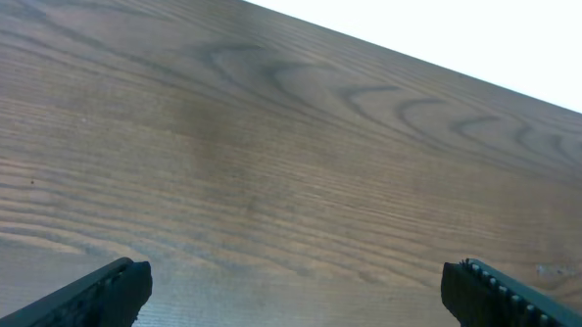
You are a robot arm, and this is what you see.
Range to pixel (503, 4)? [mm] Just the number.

396

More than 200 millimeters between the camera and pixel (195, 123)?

yep

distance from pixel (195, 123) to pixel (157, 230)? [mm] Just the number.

128

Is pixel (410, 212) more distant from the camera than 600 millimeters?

nope

